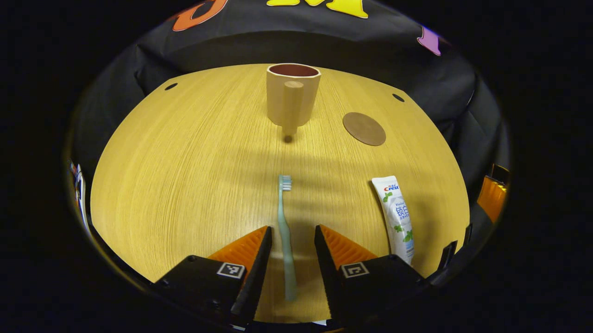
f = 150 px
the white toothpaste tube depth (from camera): 13 cm.
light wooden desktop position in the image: (185, 185)
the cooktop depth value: Not found.
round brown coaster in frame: Yes.
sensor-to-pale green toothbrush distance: 13 cm.
